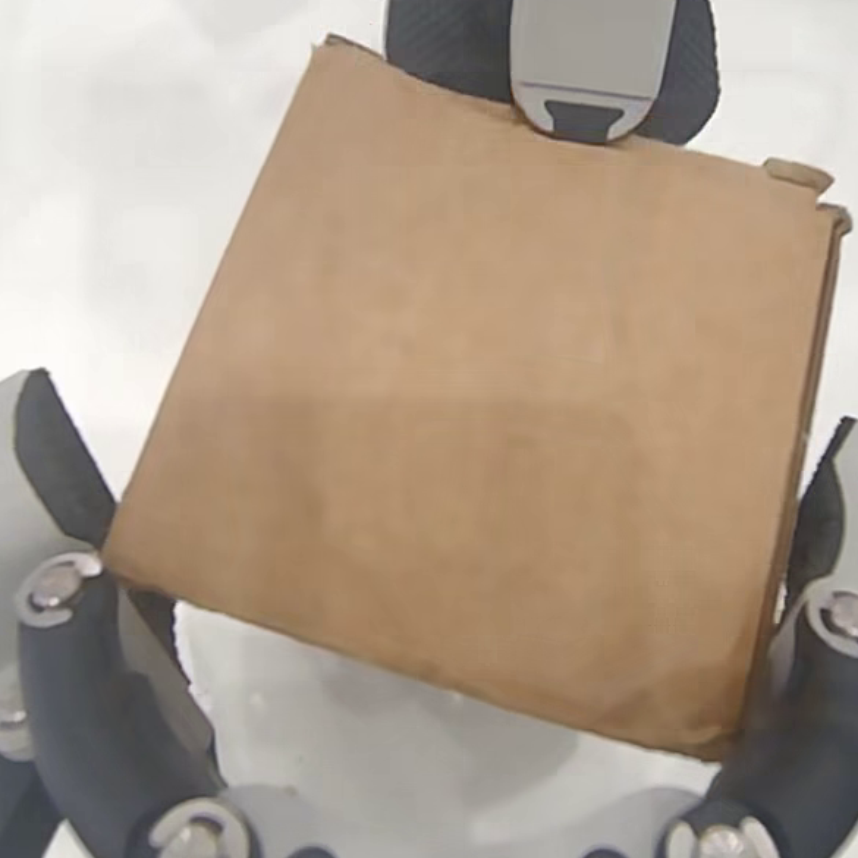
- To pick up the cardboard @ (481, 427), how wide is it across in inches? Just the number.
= 3.2
